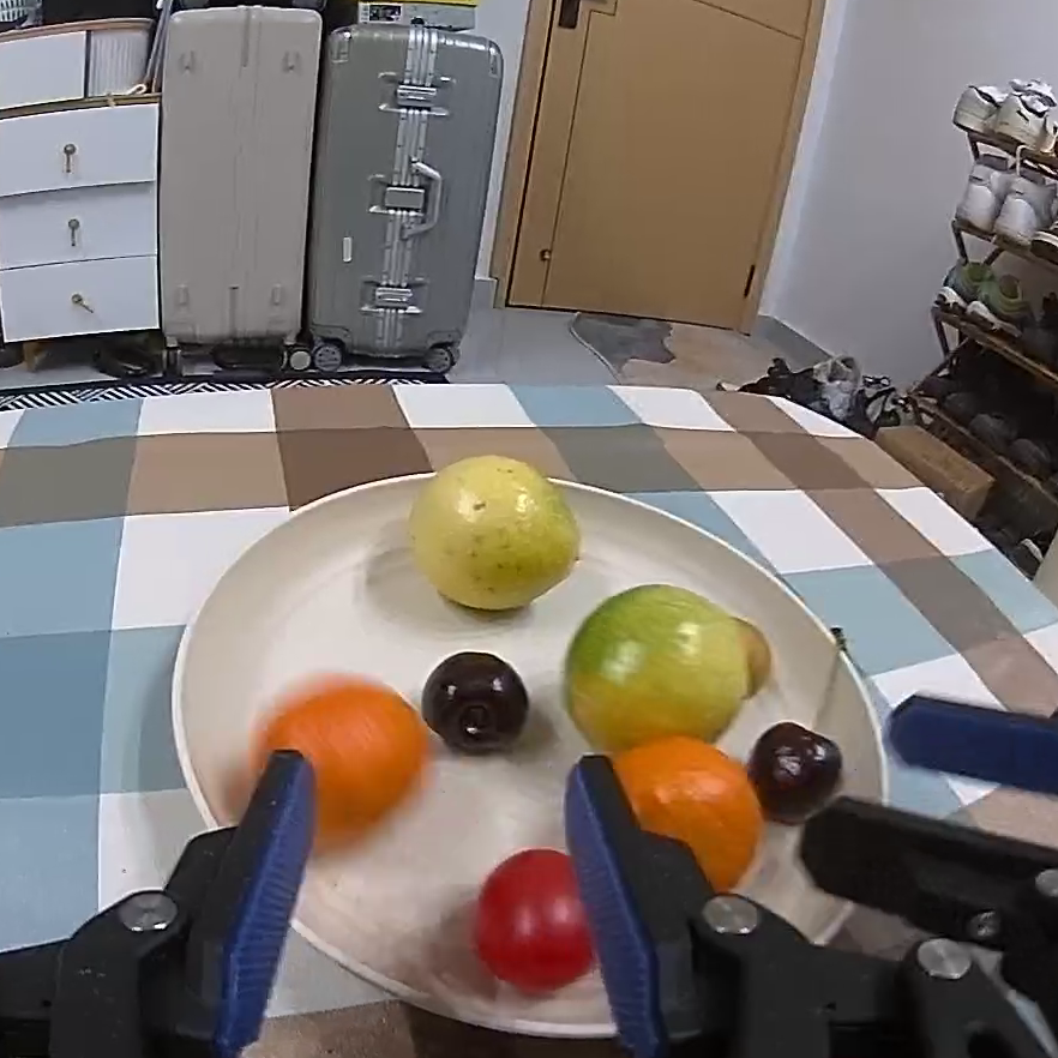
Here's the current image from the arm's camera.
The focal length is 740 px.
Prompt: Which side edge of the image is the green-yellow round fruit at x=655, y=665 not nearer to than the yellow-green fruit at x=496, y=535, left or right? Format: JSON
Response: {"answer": "left"}

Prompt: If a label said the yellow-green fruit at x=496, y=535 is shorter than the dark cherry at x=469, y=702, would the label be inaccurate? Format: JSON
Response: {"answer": "yes"}

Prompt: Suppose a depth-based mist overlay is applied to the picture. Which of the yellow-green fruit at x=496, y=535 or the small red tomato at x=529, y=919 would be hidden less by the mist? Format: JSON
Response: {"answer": "the small red tomato"}

